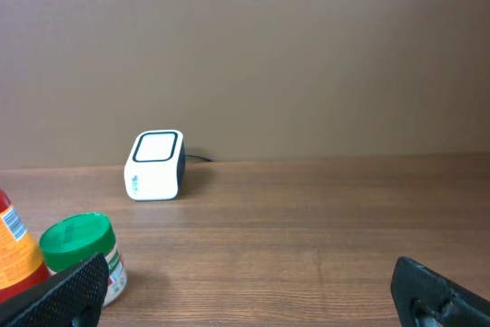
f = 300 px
gripper nearer the round green-lidded jar vs the sauce bottle: the round green-lidded jar
